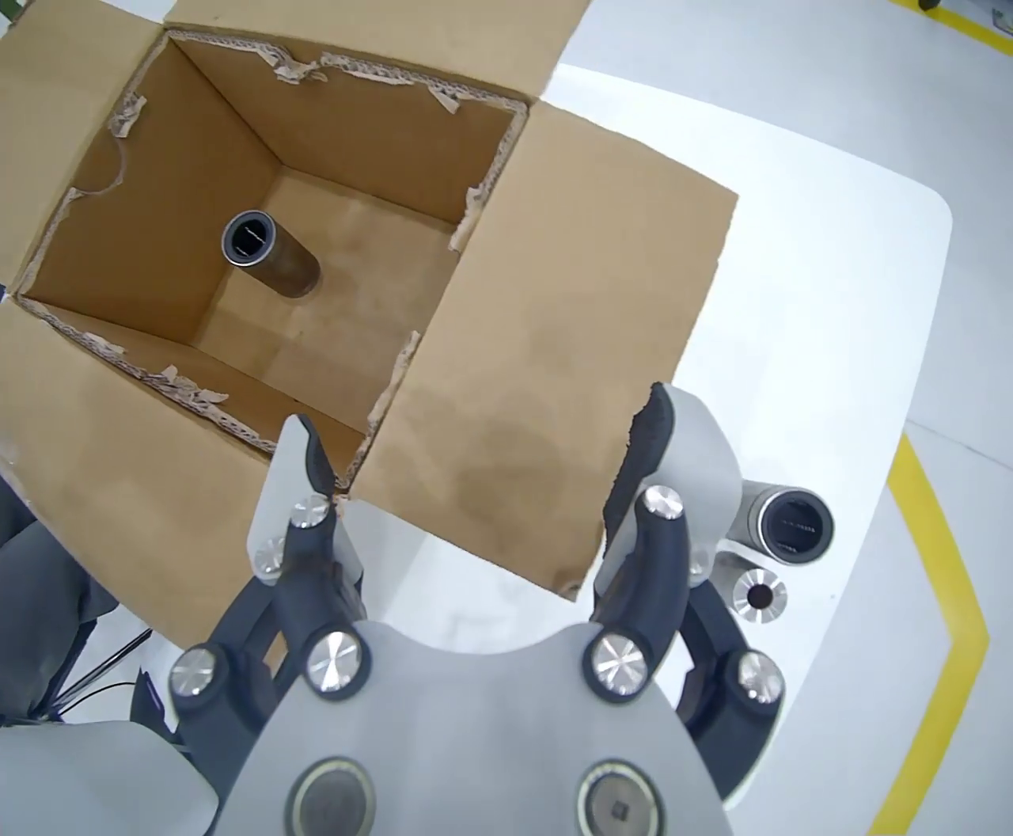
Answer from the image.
Q1. Which horizontal direction in the frame leads the box at pixel <547, 253> to the metal cylinder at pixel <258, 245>?
[A] left [B] right
A1. A

Q2. Is a finger opening of 7.4 centimetres too small for the metal cylinder?
[A] No [B] Yes
A2. A

Q3. Looking at the box at pixel <547, 253>, would the metal cylinder have to come closer to the camera or go farther from it to end up there?
[A] farther [B] closer
A3. B

